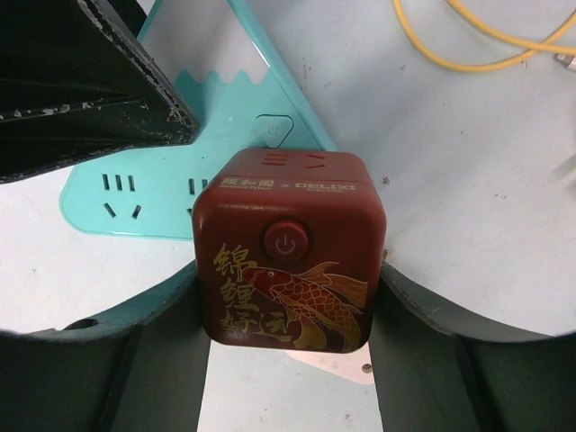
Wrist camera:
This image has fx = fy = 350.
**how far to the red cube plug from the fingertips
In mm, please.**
53 mm.

